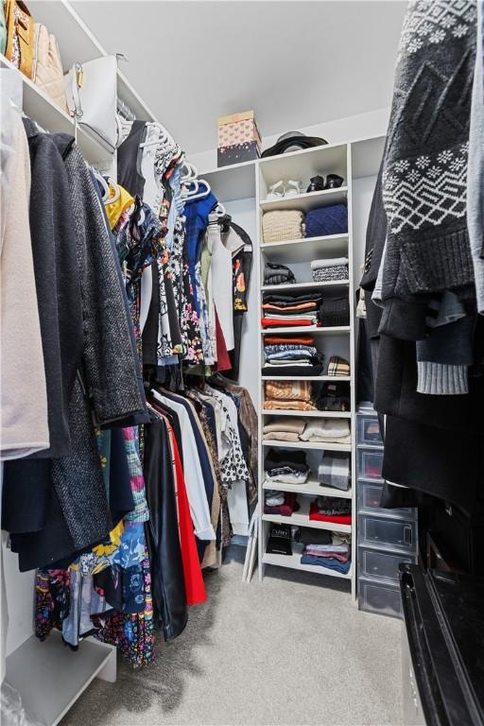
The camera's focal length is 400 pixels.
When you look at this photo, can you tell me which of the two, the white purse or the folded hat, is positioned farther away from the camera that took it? folded hat
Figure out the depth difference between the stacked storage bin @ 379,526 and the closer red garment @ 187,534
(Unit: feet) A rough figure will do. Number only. 1
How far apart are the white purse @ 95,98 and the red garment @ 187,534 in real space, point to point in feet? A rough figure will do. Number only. 6
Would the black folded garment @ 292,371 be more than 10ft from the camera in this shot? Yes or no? no
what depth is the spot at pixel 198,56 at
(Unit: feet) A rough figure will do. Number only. 7
